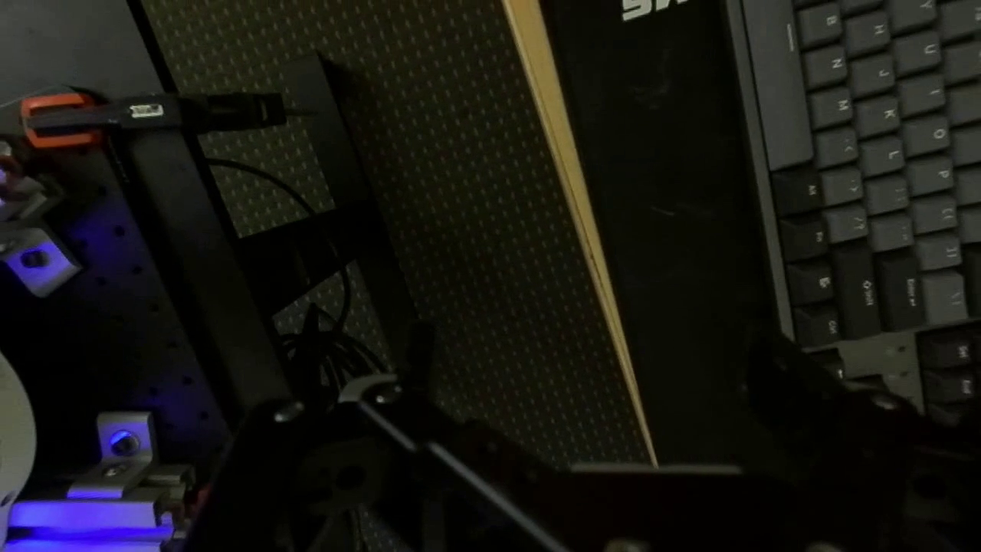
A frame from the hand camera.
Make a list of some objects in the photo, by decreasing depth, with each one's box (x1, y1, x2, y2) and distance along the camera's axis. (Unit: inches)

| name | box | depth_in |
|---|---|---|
| metal angle bracket | [67, 412, 156, 499] | 14.2 |
| metal angle bracket | [0, 227, 81, 297] | 13.3 |
| orange black clamp | [21, 92, 294, 149] | 12.3 |
| black keyboard | [727, 0, 981, 423] | 10.4 |

